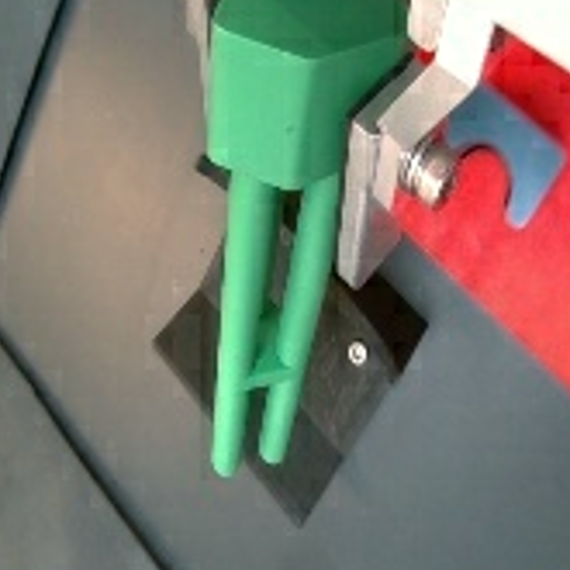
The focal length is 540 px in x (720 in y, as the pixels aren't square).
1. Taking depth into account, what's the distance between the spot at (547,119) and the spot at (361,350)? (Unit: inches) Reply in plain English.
Measured in 3D, the distance from the spot at (547,119) to the spot at (361,350) is 5.2 inches.
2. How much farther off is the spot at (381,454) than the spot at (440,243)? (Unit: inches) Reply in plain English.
The additional distance from the camera to the spot at (381,454), beyond the spot at (440,243), is 3.0 inches.
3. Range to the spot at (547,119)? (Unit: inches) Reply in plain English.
The camera sees the spot at (547,119) at a depth of 8.6 inches.
